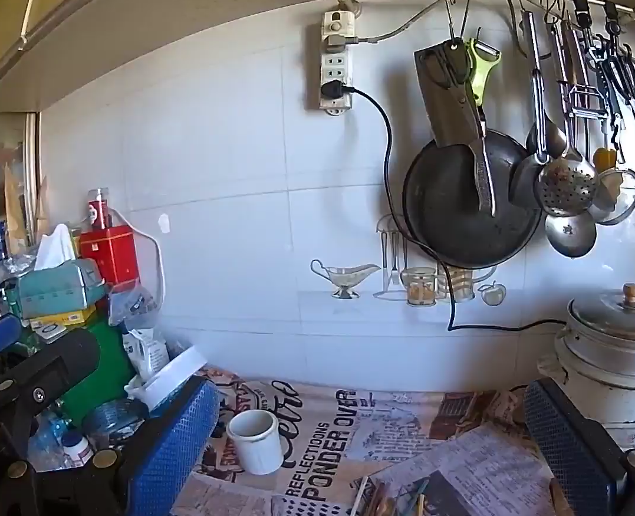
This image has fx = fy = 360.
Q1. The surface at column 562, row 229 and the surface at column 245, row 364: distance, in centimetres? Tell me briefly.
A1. 70.9 centimeters or so.

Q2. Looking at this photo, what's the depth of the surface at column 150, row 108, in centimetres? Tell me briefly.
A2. Around 74.3 centimeters.

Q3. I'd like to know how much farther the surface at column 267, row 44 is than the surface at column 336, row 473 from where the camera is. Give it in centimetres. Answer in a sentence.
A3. The surface at column 267, row 44 is farther by 8.7 centimeters.

